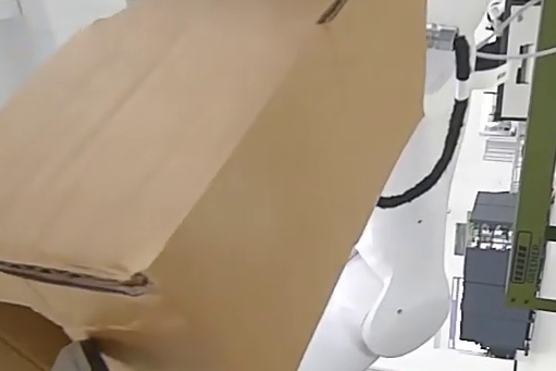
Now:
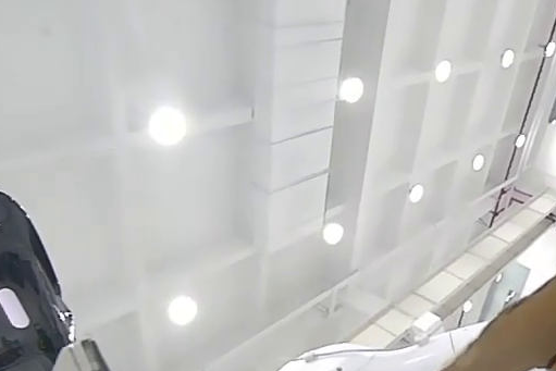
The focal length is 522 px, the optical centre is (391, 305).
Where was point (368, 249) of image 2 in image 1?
hidden
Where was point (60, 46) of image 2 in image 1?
out of view
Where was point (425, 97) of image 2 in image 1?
hidden
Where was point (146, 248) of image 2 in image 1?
out of view
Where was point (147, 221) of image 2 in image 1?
hidden
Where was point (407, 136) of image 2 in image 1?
hidden
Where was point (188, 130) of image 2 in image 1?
hidden
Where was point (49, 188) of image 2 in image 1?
out of view
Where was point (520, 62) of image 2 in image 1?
hidden
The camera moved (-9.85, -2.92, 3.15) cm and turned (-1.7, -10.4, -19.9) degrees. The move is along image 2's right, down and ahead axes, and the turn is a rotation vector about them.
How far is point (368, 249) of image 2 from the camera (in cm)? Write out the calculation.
Match in image 1: hidden, so can't triangulate
Depth by eye ~ 579.2 cm
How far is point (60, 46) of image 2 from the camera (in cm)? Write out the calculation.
Match in image 1: out of view, so can't triangulate
Depth by eye ~ 326.8 cm
